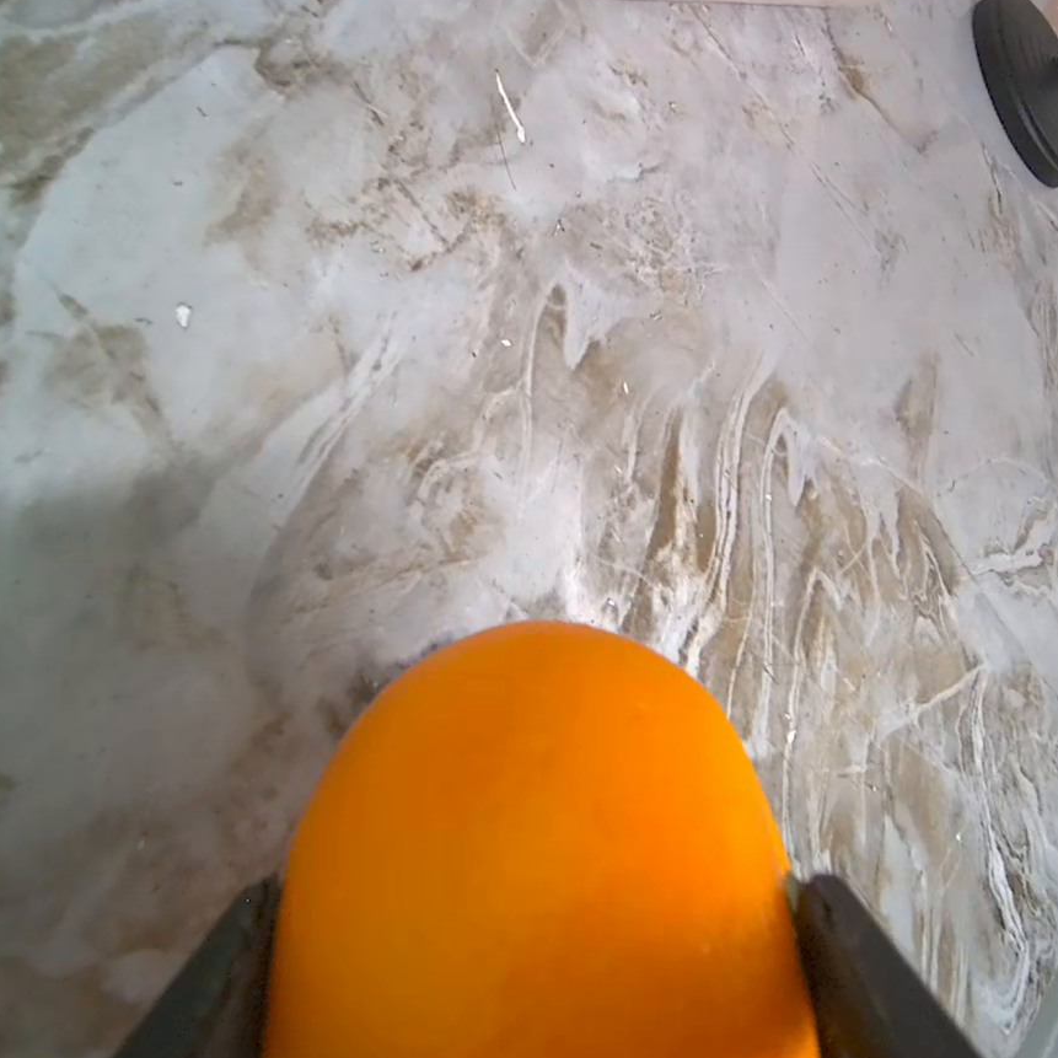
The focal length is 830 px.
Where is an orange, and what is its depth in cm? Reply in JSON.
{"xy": [533, 983], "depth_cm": 7.9}
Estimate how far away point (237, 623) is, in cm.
14.5
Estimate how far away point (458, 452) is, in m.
0.182
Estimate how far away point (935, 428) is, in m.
0.330
